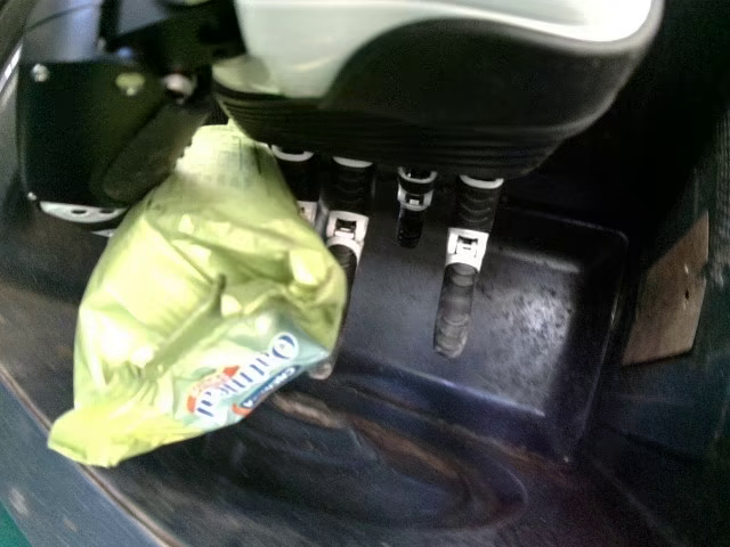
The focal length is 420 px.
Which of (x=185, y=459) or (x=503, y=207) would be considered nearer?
(x=185, y=459)

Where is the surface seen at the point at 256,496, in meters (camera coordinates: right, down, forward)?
(-0.035, 0.056, 0.093)

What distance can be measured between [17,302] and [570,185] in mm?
323

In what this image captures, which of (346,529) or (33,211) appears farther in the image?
(33,211)

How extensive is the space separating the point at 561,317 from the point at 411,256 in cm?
13.6

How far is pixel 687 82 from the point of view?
142 mm

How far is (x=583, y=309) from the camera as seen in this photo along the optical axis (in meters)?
0.309

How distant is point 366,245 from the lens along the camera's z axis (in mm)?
386

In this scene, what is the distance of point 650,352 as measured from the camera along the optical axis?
175 mm

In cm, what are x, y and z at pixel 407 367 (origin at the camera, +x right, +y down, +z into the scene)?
(0.9, 8.3, 34.4)

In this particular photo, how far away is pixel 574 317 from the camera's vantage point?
31.1 centimetres

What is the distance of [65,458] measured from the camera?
6.9 centimetres

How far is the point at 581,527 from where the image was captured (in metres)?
0.131

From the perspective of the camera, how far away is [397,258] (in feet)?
1.224

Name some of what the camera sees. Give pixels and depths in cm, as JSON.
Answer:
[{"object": "dark oven floor", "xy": [532, 308], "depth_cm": 32.5}]

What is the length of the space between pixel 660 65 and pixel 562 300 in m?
0.207

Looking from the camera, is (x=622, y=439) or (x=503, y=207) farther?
(x=503, y=207)

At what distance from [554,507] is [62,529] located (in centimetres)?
17.2
